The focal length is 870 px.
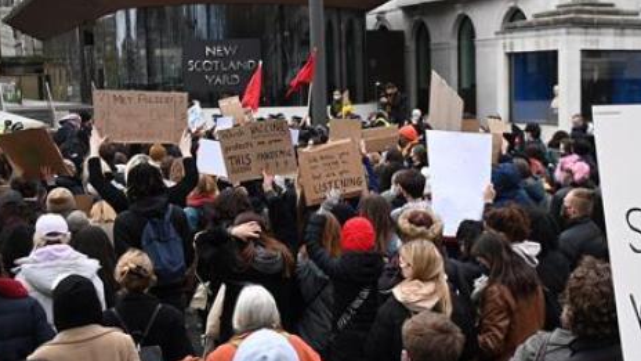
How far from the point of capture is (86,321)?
13.7ft

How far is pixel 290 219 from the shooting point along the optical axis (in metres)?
7.56

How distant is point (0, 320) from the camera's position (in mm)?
4598

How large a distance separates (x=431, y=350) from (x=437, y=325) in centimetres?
11

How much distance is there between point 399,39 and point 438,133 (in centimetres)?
2917

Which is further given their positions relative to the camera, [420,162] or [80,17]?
[80,17]

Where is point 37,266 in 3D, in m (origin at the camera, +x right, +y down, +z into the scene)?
(-1.53, 0.46, 5.17)

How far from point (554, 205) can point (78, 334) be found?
463 cm

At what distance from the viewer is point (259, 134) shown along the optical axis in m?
7.89

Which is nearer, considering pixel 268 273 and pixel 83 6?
pixel 268 273

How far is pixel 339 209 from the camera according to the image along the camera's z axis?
6.85m

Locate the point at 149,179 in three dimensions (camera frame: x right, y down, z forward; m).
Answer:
(-1.14, -0.02, 6.24)

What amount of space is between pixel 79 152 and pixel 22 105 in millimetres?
24387

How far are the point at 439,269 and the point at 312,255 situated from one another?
4.26 ft

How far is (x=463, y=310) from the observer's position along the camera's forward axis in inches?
178

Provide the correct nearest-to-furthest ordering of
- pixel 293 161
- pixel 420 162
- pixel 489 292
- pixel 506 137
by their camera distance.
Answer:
pixel 489 292, pixel 293 161, pixel 420 162, pixel 506 137

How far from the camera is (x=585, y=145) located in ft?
39.5

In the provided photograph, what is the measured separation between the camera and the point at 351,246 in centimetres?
505

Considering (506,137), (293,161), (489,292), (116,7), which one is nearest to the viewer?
(489,292)

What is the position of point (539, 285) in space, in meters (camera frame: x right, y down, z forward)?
(1.16, 0.56, 4.57)

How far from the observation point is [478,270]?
5.08 meters

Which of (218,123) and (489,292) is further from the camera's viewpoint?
(218,123)

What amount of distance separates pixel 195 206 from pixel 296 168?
1017 mm
